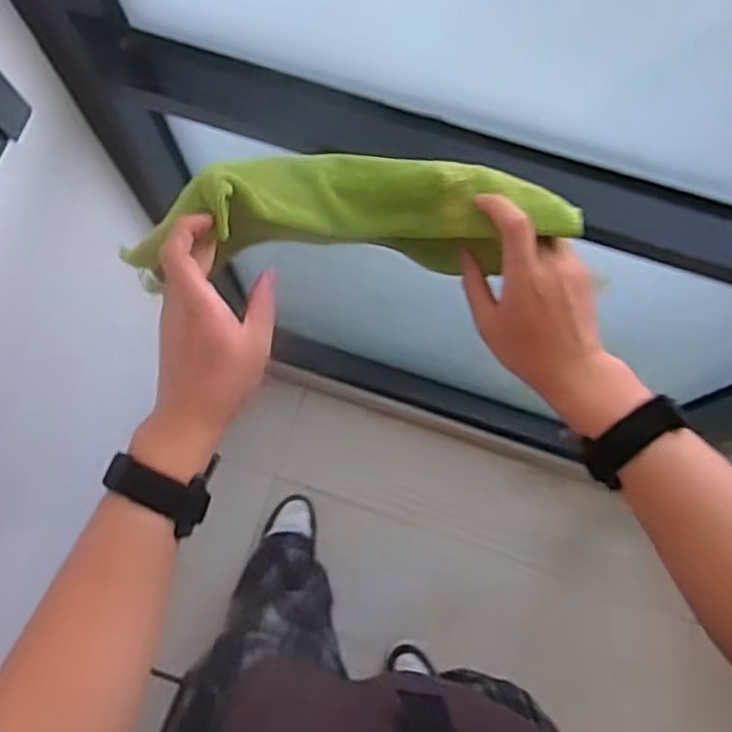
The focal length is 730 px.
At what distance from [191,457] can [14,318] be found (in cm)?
28.1

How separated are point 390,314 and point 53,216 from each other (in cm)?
83.5

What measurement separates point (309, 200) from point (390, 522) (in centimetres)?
103.3

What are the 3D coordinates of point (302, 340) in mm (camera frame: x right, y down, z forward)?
(-124, -63, 1413)

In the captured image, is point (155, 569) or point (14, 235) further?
point (14, 235)

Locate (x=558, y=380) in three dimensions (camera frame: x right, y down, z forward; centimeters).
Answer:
(12.1, 0.4, 47.7)

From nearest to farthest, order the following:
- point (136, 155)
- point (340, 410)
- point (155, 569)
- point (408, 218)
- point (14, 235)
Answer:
point (155, 569) → point (408, 218) → point (14, 235) → point (136, 155) → point (340, 410)

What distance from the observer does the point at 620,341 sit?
1.040 m

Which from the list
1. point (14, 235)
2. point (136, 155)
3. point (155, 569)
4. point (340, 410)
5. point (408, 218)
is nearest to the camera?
point (155, 569)

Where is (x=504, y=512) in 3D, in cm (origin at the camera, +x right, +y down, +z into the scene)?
(24.6, 24.3, 140.9)

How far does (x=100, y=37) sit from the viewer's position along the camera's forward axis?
20.74 inches

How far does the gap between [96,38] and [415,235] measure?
11.45 inches

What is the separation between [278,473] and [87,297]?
2.592ft

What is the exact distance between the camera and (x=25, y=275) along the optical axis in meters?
0.639

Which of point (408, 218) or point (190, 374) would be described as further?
point (408, 218)

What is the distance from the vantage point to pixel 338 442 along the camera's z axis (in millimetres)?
1456

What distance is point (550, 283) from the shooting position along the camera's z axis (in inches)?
18.49

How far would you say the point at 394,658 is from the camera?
1352 mm

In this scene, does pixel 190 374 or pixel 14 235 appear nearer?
pixel 190 374

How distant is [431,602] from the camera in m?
1.440

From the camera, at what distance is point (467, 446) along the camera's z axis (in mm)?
1433

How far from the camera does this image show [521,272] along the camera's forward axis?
1.530 feet

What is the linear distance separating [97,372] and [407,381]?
80.5cm
